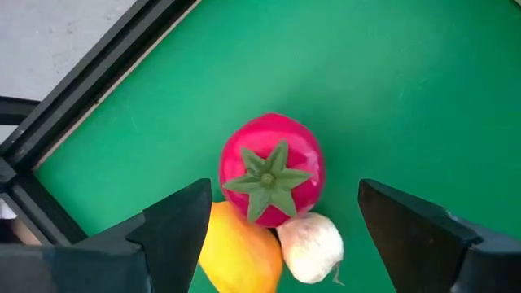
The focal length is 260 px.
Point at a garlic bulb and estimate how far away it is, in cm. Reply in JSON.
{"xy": [312, 246], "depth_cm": 16.7}
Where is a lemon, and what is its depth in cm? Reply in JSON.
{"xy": [240, 249], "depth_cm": 16.6}
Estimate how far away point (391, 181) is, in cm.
19.6
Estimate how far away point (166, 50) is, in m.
0.20
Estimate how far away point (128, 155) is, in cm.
21.6
